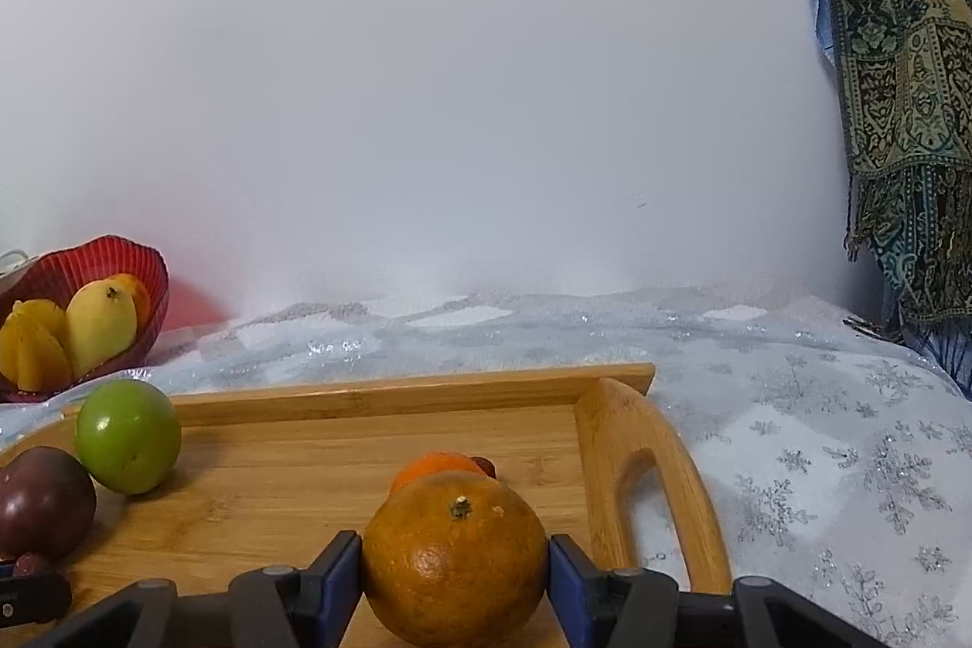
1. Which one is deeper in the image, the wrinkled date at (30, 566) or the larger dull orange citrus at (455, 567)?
the wrinkled date
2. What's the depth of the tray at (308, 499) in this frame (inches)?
9.9 inches
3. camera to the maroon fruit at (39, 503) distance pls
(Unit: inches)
8.3 inches
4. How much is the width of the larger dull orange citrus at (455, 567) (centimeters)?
4.5 centimeters
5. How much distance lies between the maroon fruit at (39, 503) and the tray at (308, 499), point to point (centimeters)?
13.1 centimeters
